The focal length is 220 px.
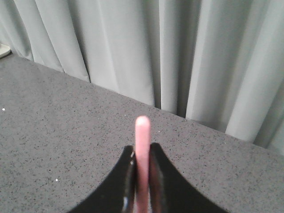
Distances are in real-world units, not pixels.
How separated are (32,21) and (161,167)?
0.585 m

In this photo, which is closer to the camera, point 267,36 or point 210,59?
point 267,36

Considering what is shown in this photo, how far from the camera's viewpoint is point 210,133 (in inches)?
17.16

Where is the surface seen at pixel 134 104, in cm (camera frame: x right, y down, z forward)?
(-1.4, 0.6, 51.3)

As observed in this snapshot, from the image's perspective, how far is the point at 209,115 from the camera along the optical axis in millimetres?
470

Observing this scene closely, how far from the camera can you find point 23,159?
0.398m

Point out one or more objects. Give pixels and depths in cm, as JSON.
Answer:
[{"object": "chopstick", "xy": [142, 146], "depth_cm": 10.0}]

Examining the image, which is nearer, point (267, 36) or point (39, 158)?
point (267, 36)

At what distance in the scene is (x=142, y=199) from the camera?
9.9 cm

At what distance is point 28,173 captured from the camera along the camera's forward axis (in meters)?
0.375

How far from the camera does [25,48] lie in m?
0.682

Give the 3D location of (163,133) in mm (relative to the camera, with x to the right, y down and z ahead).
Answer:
(47, 65, 437)

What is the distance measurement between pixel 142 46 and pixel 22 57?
18.73 inches

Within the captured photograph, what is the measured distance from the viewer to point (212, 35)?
0.353 metres

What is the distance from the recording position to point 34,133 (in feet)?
1.474

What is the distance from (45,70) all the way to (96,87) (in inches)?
7.29

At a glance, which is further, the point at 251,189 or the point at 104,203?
the point at 251,189

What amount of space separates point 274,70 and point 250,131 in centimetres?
13.3
